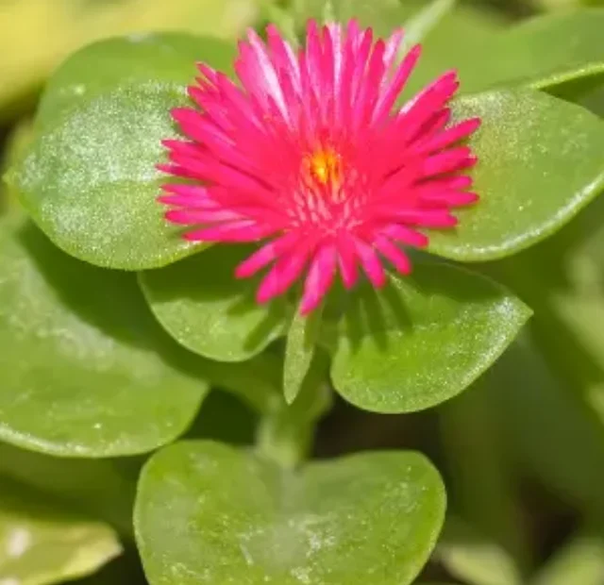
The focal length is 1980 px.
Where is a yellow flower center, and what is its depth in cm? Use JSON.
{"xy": [325, 166], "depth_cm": 9.0}
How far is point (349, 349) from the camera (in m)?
0.097
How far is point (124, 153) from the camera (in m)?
0.098
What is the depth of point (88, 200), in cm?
9.7
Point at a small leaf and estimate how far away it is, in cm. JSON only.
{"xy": [285, 518], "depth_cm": 9.9}
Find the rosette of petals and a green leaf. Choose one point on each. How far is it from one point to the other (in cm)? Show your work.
Rosette of petals: at (318, 159), depth: about 9.0 cm
Green leaf: at (111, 151), depth: about 9.8 cm
Offset in the image plane: about 1.0 cm
Depth offset = 9.8 - 9.0 = 0.8 cm
Total distance = sqrt(offset in the image plane^2 + depth offset^2) = sqrt(1.0^2 + 0.8^2) = 1.3 cm
